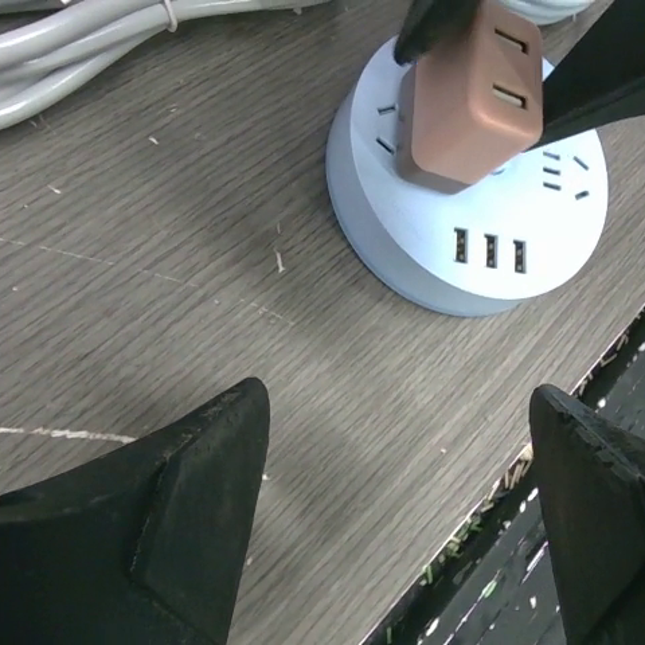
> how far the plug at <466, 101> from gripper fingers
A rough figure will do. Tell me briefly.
Something like 3 in.
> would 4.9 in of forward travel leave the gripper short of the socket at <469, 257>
No
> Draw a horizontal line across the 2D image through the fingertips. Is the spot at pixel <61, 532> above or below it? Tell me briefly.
The spot at pixel <61, 532> appears below the fingertips in the 2D image.
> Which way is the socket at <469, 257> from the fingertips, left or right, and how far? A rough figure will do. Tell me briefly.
Probably 1 in right.
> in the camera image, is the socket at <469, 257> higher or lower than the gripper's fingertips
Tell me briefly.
In the camera image, the socket at <469, 257> appears higher than the gripper's fingertips.
